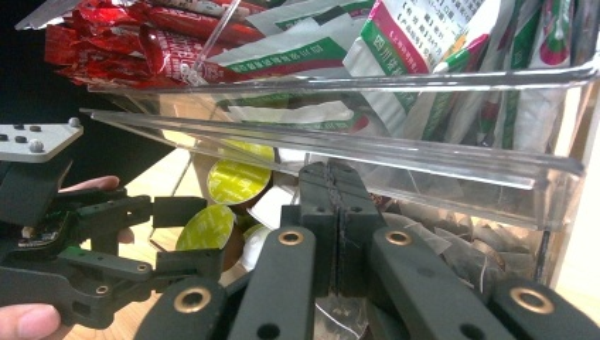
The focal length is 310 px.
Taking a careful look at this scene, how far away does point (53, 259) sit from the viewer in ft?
0.52

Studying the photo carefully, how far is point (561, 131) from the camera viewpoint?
0.06 metres

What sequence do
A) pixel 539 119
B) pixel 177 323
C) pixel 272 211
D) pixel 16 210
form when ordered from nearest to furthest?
1. pixel 177 323
2. pixel 539 119
3. pixel 16 210
4. pixel 272 211

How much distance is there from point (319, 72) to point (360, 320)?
0.12 metres

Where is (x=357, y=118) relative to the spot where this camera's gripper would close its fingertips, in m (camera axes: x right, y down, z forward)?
(0.009, -0.022, -0.018)

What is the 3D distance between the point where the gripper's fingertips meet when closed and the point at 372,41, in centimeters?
5.1

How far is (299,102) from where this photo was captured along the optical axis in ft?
0.34

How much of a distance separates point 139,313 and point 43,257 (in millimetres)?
179

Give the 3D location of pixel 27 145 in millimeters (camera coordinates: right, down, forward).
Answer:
(-132, -12, 148)

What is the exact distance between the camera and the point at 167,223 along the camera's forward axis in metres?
0.24

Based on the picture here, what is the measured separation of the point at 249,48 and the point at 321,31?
33 mm

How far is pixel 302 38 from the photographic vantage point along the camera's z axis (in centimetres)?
10.9

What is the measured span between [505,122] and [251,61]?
99 mm

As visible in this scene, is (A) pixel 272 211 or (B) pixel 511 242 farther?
(A) pixel 272 211

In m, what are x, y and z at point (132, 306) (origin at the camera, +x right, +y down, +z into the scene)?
(-0.171, 0.141, 0.313)

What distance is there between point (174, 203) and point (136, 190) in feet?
1.11

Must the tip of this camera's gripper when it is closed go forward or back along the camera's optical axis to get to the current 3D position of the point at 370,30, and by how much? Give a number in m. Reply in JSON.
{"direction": "back", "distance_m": 0.021}

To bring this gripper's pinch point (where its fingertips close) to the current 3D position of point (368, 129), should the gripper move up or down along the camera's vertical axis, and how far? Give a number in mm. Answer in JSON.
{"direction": "up", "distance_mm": 22}

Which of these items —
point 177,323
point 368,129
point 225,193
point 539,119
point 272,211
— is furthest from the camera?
point 225,193

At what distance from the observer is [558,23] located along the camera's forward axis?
73mm

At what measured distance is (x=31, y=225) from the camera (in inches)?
6.21

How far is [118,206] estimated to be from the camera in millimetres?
214

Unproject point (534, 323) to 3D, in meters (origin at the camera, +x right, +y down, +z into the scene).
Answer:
(0.038, 0.025, 0.049)

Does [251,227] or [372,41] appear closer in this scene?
[372,41]

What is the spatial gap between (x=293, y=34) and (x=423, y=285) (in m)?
0.09

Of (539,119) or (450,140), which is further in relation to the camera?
(450,140)

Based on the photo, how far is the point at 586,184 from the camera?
266 millimetres
